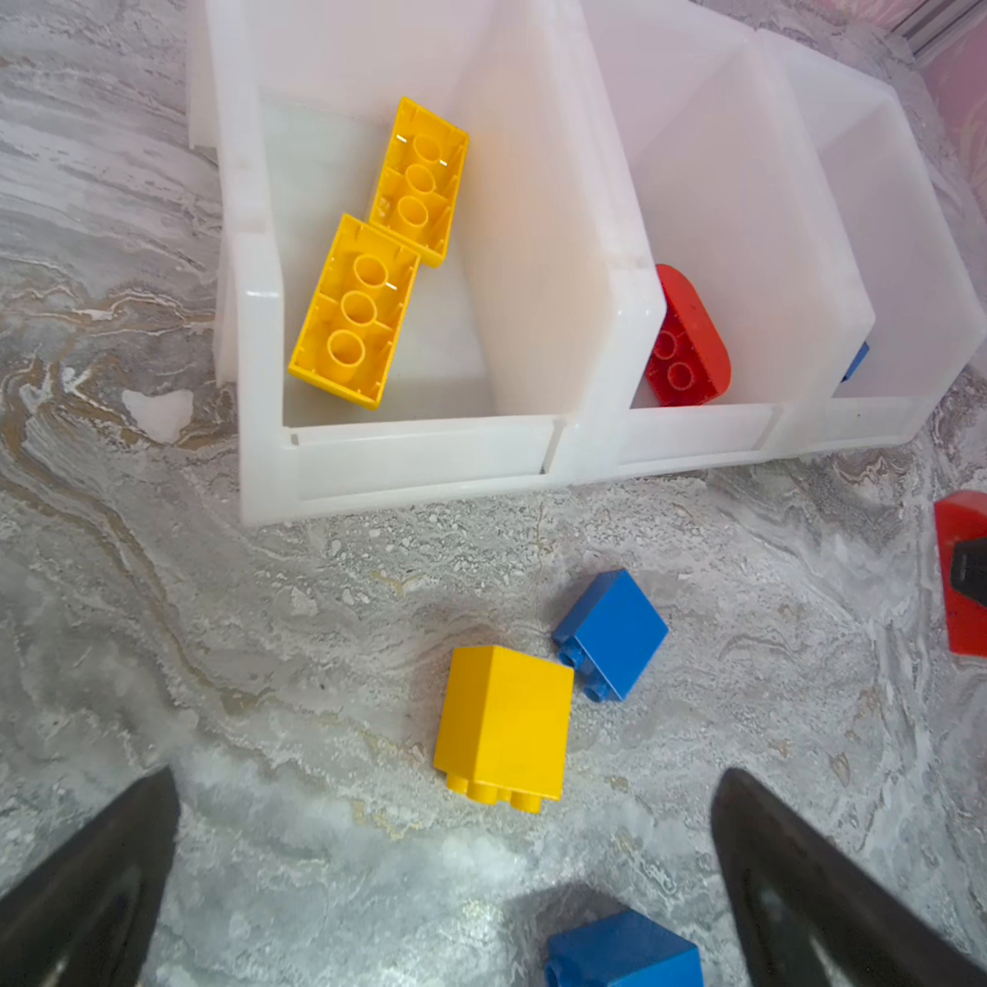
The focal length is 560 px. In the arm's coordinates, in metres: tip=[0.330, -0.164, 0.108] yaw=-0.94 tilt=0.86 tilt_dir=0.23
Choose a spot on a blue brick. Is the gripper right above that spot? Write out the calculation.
Blue brick: pixel (609, 632)
Going straight down, the gripper lands at: (314, 742)
Offset right in the picture ≈ 0.110 m
Offset up in the picture ≈ 0.034 m
Picture right, in the arm's axes = (cos(yaw), sin(yaw)) = (cos(-0.94), sin(-0.94)) = (0.590, -0.808)
Picture up, in the arm's axes = (-sin(yaw), cos(yaw)) = (0.808, 0.590)
Move = offset right * picture right + offset up * picture up = 0.110 * (0.590, -0.808) + 0.034 * (0.808, 0.590) = (0.092, -0.069) m
Goal = tip + move = (0.330, -0.164) + (0.092, -0.069) = (0.422, -0.233) m
Length of the move = sqrt(0.092^2 + (-0.069)^2) = 0.115 m
Lined up (within 0.02 m)? 0.115 >= 0.02, so no
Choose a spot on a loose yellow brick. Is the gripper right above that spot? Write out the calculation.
Loose yellow brick: pixel (502, 726)
Going straight down, the gripper lands at: (314, 742)
Offset right in the picture ≈ 0.052 m
Offset up in the picture ≈ 0.004 m
Picture right, in the arm's axes = (cos(yaw), sin(yaw)) = (cos(-0.94), sin(-0.94)) = (0.590, -0.808)
Picture up, in the arm's axes = (-sin(yaw), cos(yaw)) = (0.808, 0.590)
Move = offset right * picture right + offset up * picture up = 0.052 * (0.590, -0.808) + 0.004 * (0.808, 0.590) = (0.034, -0.040) m
Goal = tip + move = (0.330, -0.164) + (0.034, -0.040) = (0.364, -0.204) m
Length of the move = sqrt(0.034^2 + (-0.040)^2) = 0.052 m
Lined up (within 0.02 m)? 0.052 >= 0.02, so no
